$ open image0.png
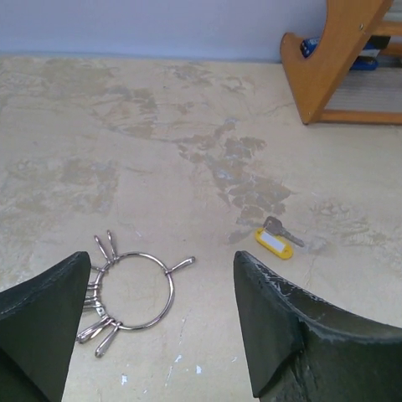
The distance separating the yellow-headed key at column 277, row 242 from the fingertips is 27.1cm.
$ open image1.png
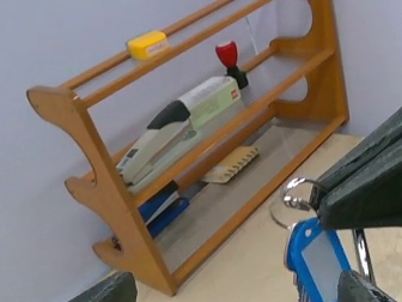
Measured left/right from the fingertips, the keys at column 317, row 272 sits 2.9cm right.
